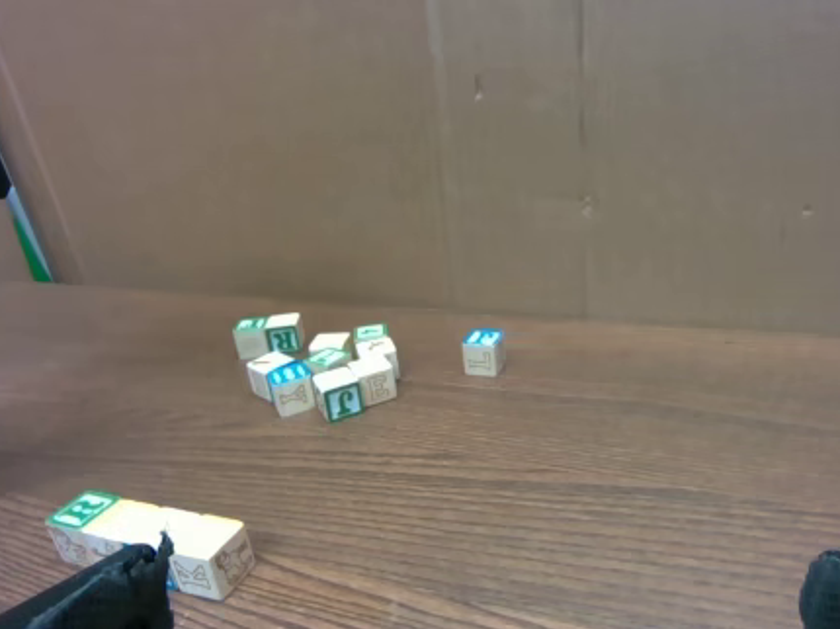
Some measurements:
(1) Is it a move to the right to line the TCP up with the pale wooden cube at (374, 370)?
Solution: no
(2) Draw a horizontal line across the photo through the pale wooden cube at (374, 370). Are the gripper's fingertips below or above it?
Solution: below
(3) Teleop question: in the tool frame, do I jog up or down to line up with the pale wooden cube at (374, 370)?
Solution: down
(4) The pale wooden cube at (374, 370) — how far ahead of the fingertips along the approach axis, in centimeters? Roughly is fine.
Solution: roughly 39 cm
